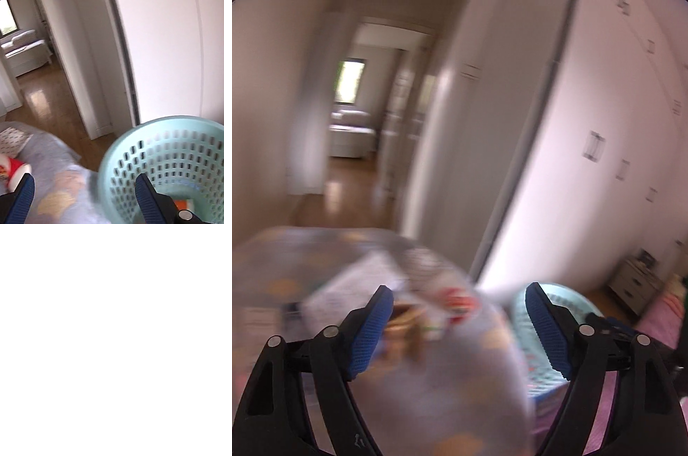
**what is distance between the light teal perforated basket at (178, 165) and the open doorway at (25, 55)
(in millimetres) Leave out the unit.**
3680

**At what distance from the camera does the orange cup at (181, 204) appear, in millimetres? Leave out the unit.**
407

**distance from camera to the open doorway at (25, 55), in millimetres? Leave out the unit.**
3339

